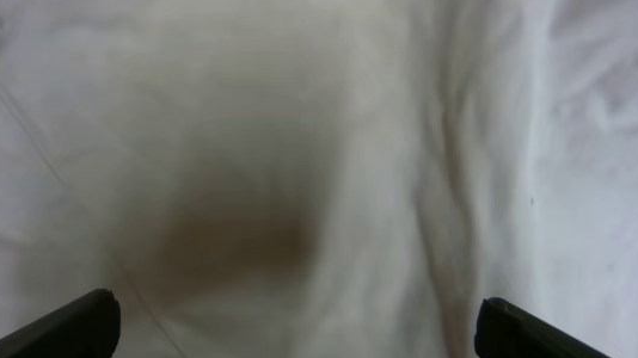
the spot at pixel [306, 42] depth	14.2 cm
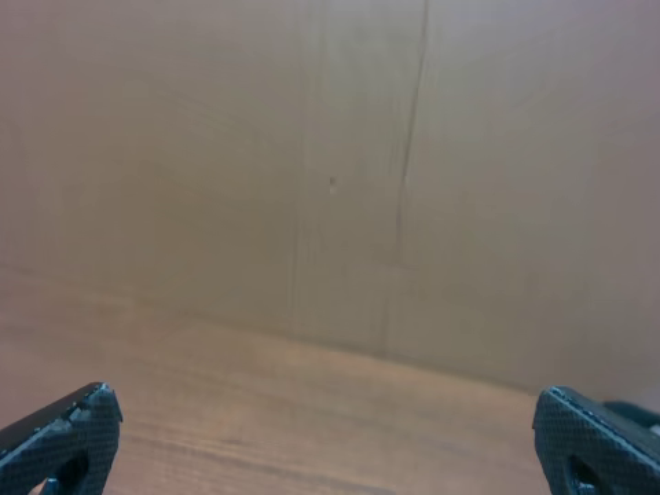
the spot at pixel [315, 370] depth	61.4 cm
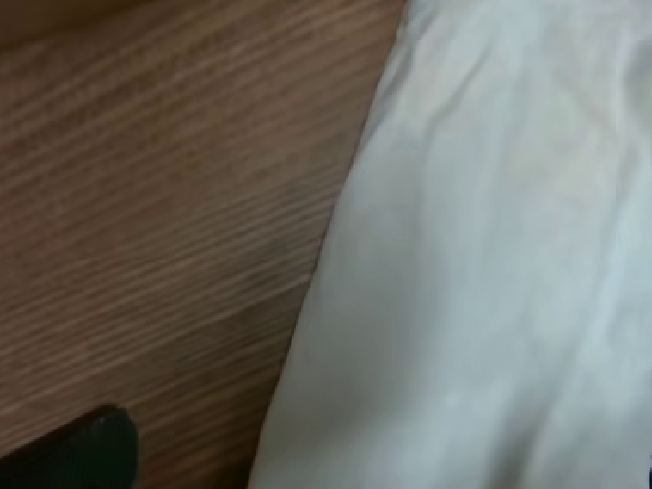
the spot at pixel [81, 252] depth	19.6 cm
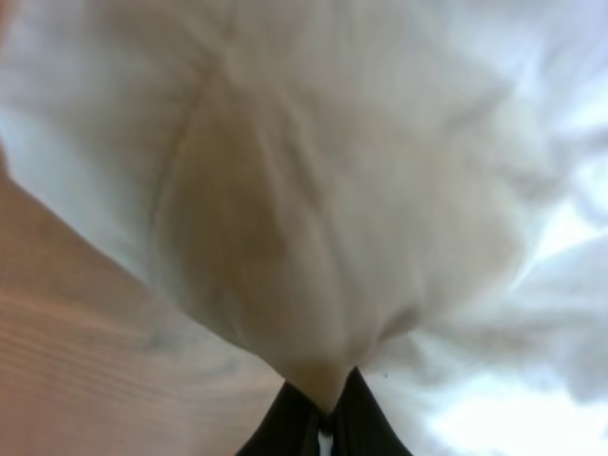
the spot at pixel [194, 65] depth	15.7 cm
